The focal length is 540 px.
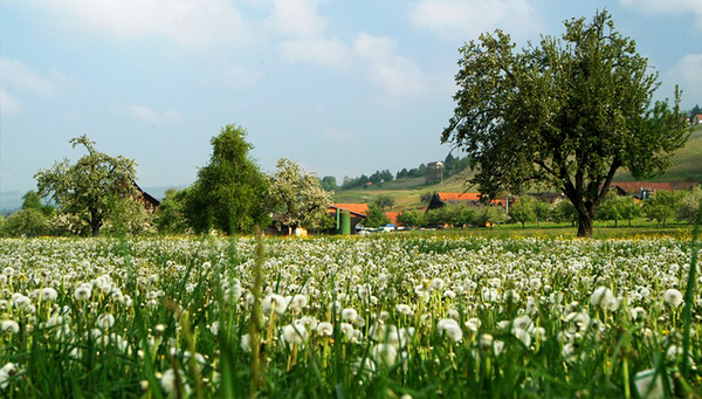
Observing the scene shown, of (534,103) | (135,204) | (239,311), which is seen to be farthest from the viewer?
(135,204)

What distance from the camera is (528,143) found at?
2692 centimetres

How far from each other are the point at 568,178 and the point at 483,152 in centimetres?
447

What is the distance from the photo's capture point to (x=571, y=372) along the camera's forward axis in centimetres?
231

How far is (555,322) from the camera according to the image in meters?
3.14

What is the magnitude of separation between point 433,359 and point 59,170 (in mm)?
57374

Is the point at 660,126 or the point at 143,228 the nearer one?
the point at 660,126

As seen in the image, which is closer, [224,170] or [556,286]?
[556,286]

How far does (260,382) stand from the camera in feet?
6.63

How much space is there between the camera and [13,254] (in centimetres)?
1128

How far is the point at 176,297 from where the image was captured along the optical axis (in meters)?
4.32

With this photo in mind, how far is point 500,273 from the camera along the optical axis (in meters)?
6.59

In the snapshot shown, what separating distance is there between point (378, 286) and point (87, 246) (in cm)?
1023

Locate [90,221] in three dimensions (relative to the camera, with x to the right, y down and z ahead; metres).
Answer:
(-25.24, 2.16, 52.72)

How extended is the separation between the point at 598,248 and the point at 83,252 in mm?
11175

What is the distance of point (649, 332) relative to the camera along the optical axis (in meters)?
2.69

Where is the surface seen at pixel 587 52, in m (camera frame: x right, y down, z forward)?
(12.24, -7.62, 28.09)

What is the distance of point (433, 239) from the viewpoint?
54.5ft

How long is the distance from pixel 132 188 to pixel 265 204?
18.8m

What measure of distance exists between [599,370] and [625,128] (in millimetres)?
27633

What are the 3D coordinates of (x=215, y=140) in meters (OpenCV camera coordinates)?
(-15.49, -6.70, 62.31)

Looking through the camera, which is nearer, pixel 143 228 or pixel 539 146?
pixel 539 146

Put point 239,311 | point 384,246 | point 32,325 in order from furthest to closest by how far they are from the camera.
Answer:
1. point 384,246
2. point 239,311
3. point 32,325
